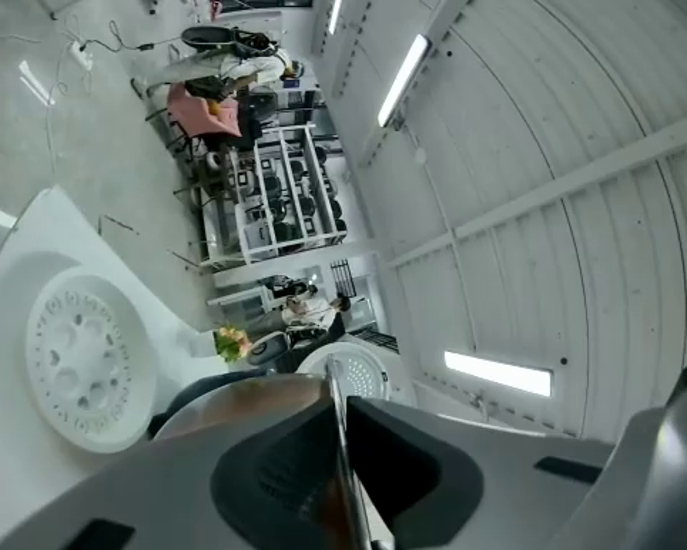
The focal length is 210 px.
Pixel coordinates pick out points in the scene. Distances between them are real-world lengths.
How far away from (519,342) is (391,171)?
2738 millimetres

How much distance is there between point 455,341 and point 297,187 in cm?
310.5

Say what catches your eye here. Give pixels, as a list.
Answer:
- steamer tray [90, 358]

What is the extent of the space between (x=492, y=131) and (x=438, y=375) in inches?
125.37

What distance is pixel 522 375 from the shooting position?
1245 mm

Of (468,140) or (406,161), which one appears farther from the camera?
(406,161)

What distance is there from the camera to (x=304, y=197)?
3.045 meters

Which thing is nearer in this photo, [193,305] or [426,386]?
[193,305]

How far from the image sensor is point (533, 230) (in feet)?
4.547

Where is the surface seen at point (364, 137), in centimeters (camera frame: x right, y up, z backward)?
(36.4, 238.5, -343.3)

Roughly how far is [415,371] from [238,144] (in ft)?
14.308

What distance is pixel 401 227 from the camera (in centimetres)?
320.6

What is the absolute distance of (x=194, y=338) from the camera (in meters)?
0.472

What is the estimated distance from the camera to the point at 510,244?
1617 millimetres

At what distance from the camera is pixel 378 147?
3.177m

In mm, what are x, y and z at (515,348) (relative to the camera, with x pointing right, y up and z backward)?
(1656, -671, -1689)

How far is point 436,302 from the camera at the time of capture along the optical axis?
2779mm

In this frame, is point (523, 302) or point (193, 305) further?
point (193, 305)
